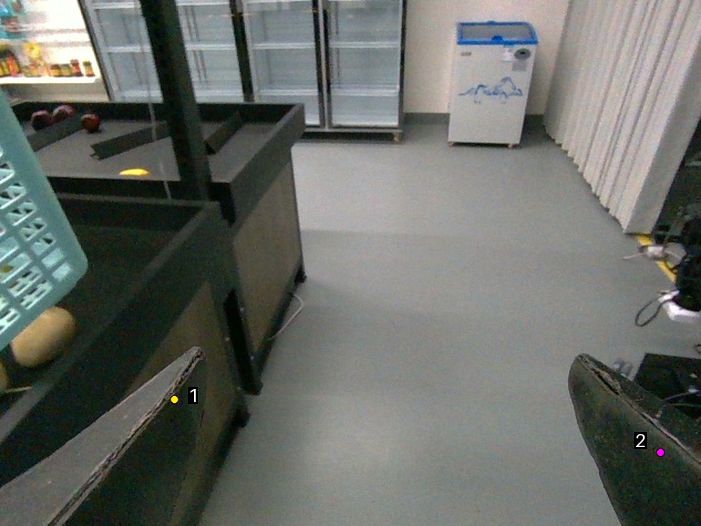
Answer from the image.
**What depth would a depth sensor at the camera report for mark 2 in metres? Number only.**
0.073

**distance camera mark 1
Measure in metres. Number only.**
0.082

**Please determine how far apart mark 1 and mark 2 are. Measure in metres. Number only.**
0.086

